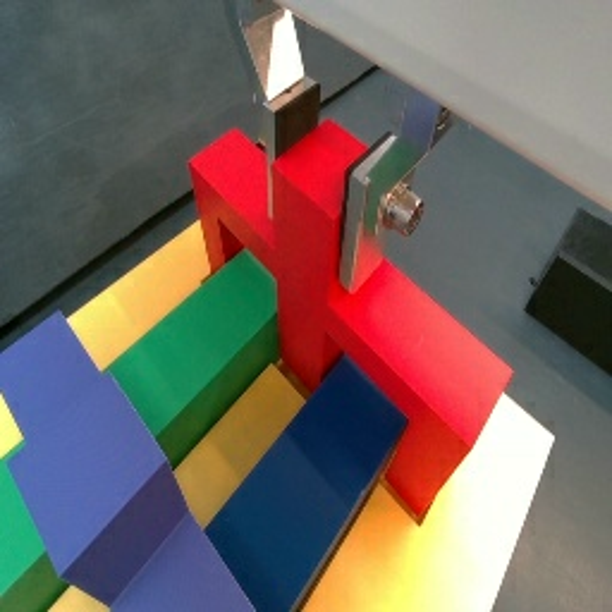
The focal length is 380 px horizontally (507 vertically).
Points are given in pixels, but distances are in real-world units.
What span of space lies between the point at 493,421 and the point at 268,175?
0.499 feet

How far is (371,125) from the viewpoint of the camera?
0.437m

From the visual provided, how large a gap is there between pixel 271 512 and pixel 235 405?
0.203 ft

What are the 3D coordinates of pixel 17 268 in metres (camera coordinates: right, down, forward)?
(-0.204, -0.022, 0.269)

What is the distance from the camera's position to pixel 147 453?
0.331 feet

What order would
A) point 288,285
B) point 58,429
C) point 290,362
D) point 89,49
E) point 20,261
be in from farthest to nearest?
1. point 89,49
2. point 20,261
3. point 290,362
4. point 288,285
5. point 58,429

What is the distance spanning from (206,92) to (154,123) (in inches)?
2.31

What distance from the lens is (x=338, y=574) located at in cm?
15.8

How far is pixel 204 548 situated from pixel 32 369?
0.296 ft

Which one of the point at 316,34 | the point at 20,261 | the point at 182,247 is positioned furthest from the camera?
the point at 316,34

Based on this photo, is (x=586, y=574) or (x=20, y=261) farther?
(x=20, y=261)

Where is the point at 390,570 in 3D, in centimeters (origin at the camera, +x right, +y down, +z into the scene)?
(4.0, 8.5, 16.0)

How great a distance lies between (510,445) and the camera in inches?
7.52

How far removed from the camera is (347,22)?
8.0 centimetres

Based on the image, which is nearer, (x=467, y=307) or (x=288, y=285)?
(x=288, y=285)

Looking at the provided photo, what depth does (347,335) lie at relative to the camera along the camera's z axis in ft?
0.472

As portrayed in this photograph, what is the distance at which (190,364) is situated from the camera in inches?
6.74

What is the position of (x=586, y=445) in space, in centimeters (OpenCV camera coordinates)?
(19.6, 7.0, 25.3)

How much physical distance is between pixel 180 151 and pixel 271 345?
20.7 centimetres

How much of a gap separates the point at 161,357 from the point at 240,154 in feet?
0.270

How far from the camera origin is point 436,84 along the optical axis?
7.0cm

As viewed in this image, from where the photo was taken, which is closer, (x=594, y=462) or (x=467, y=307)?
(x=594, y=462)

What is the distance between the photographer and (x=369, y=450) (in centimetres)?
15.1
